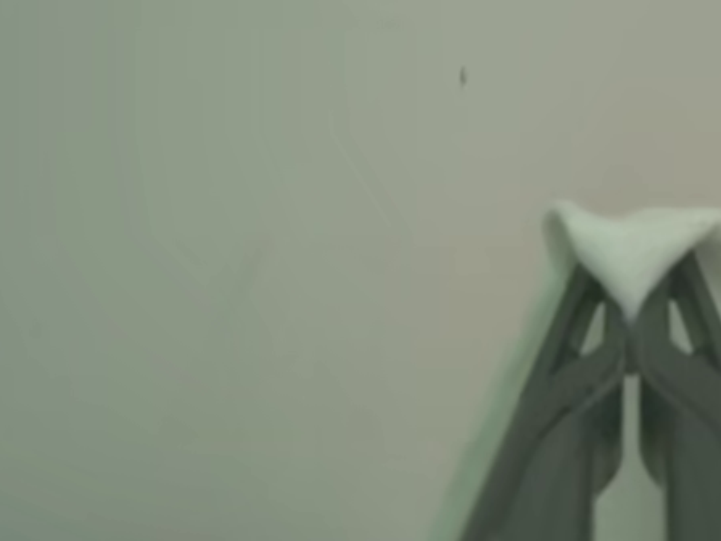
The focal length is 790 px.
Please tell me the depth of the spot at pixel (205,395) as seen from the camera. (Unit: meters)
0.451 m
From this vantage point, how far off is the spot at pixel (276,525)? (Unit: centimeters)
47.2 cm
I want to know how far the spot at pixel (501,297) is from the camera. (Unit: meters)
0.431 m
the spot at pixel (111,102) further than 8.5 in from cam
yes
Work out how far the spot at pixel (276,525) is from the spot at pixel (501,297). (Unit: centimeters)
17.7 cm
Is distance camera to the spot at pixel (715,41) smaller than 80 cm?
yes
